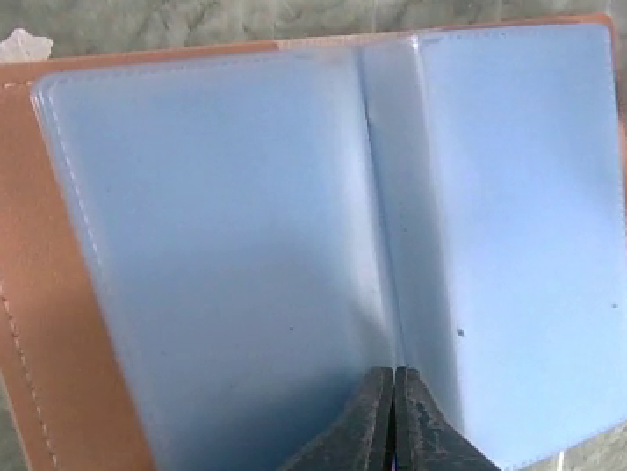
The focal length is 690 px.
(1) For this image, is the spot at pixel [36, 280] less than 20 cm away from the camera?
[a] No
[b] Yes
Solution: b
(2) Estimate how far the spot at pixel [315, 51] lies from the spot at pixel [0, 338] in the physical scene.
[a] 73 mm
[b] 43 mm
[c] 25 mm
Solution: a
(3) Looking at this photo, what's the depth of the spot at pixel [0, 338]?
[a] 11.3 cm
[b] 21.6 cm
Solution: a
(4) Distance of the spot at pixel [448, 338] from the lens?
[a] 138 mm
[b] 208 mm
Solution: a
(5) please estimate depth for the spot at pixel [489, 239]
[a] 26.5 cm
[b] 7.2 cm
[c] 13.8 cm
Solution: c
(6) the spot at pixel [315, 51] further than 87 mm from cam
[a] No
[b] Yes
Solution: b
